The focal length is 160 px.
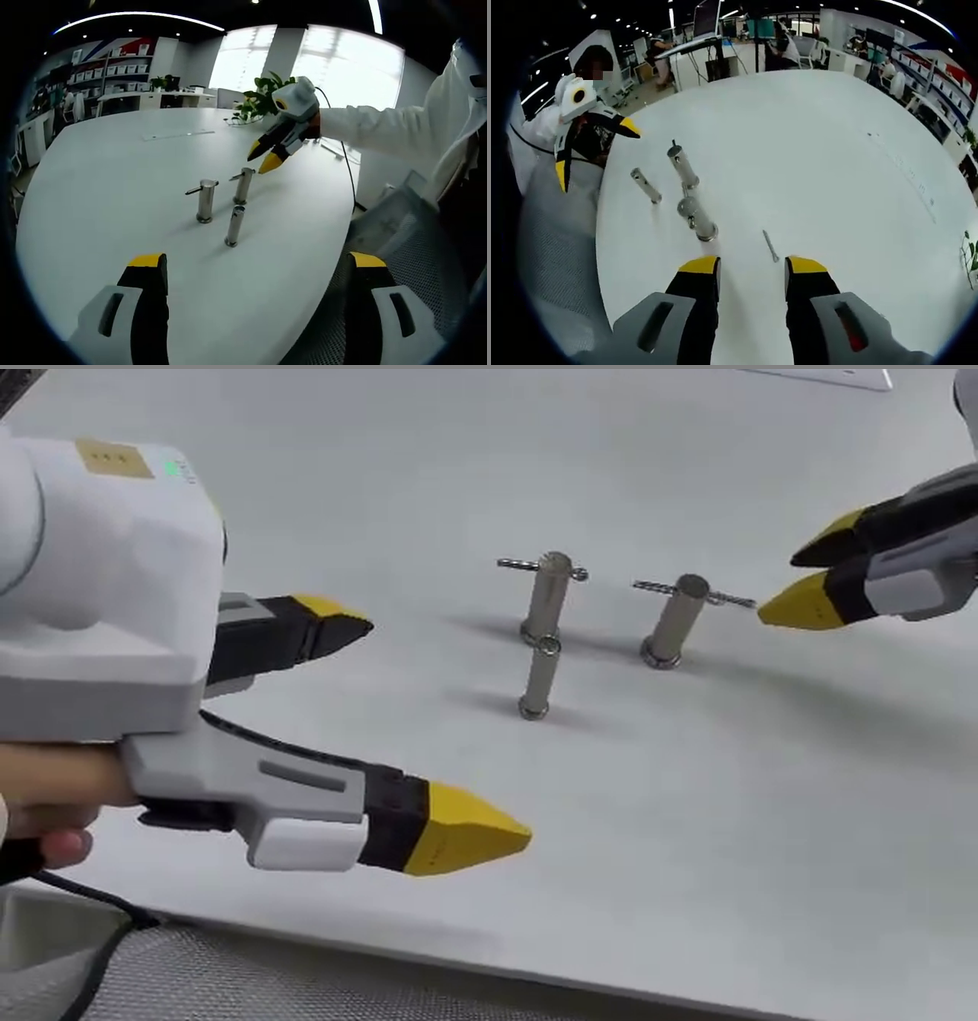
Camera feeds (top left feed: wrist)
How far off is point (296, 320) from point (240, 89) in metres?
3.765

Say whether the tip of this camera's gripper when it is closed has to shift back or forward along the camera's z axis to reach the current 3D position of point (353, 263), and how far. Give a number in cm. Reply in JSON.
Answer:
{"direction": "back", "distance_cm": 3.2}

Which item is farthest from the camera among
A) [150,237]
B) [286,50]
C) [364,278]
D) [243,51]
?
[243,51]

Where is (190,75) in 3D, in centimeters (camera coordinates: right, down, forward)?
(-205.6, -353.9, 399.6)

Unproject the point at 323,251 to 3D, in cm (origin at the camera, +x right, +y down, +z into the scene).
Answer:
(11.4, 11.0, 23.7)

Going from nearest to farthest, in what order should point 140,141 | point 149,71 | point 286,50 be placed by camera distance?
1. point 140,141
2. point 286,50
3. point 149,71

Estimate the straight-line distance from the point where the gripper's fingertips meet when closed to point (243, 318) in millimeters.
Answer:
84

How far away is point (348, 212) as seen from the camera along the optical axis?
36.4cm

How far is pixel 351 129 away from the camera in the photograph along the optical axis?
26.9 cm

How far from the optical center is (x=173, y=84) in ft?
9.009

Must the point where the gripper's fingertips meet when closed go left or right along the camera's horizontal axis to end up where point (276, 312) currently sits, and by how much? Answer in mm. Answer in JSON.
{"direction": "right", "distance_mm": 20}

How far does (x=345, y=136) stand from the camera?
284 millimetres

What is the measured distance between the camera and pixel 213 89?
137.89 inches

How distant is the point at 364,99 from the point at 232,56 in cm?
312.8

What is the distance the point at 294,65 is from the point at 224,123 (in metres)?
2.352

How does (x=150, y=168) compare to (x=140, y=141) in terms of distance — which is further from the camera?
(x=140, y=141)

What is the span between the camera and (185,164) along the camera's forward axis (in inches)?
13.84

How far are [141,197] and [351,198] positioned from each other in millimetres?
542

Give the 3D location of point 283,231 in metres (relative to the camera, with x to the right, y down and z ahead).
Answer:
(0.048, 0.076, 0.257)

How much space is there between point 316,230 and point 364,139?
0.695 ft

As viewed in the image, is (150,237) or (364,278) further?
(150,237)

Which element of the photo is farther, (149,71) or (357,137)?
(149,71)

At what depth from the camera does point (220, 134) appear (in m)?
0.617

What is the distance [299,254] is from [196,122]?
0.703 metres

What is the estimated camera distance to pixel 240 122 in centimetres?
90.3

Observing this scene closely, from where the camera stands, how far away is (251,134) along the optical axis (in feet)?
2.377

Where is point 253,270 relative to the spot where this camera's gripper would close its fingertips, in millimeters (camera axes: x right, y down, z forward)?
(-6, 49, 68)
